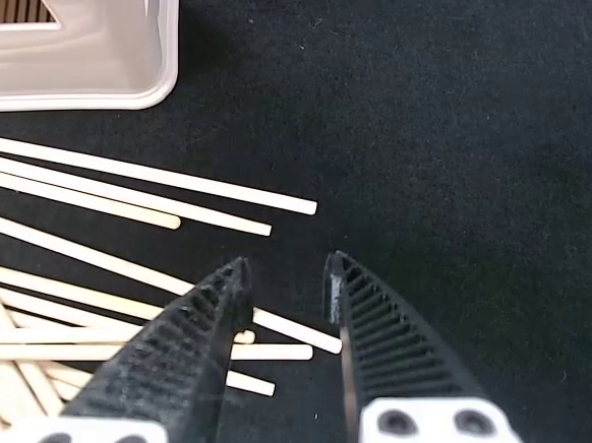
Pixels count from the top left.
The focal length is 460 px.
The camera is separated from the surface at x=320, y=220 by 7.7 in.
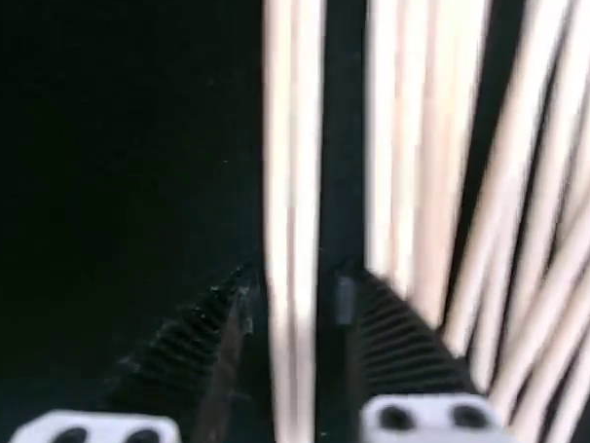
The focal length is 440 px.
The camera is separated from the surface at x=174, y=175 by 4.5 in.
